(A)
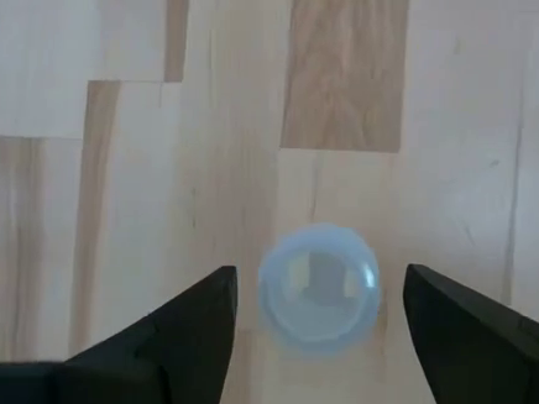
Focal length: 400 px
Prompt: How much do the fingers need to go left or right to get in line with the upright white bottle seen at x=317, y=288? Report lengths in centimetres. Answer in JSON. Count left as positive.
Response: {"left_cm": 0.3}

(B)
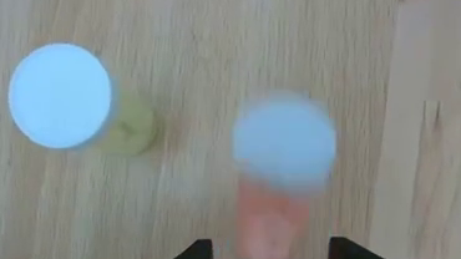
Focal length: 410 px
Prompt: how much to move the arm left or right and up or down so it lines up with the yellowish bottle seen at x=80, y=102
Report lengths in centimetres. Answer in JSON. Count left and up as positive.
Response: {"left_cm": 4.8, "up_cm": 4.1}

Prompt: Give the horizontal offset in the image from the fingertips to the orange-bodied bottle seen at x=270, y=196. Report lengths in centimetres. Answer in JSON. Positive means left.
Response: {"left_cm": -0.5}

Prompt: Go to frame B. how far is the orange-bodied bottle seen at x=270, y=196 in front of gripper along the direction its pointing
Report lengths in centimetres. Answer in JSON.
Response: {"answer_cm": 5.2}

